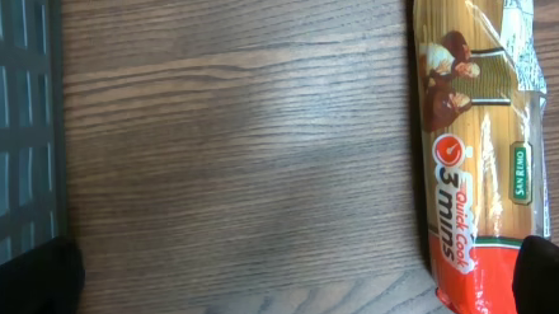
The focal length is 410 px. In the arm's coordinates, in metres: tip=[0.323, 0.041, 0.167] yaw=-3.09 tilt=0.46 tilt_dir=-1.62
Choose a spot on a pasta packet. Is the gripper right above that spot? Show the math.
Pasta packet: pixel (483, 85)
Going straight down, the gripper lands at: (277, 166)
Error right in the image ≈ 0.112 m
Error up in the image ≈ 0.050 m
Image right, in the arm's axes = (cos(yaw), sin(yaw)) = (cos(-3.09), sin(-3.09)) = (-0.999, -0.052)
Image up, in the arm's axes = (-sin(yaw), cos(yaw)) = (0.052, -0.999)
Move = error right × image right + error up × image up = 0.112 × (-0.999, -0.052) + 0.050 × (0.052, -0.999) = (-0.109, -0.056) m
Target = tip + move = (0.323, 0.041) + (-0.109, -0.056) = (0.214, -0.015) m
Distance to move = √((-0.109)² + (-0.056)²) = 0.123 m
Lined up (within 0.02 m)? 0.123 ≥ 0.02, so no
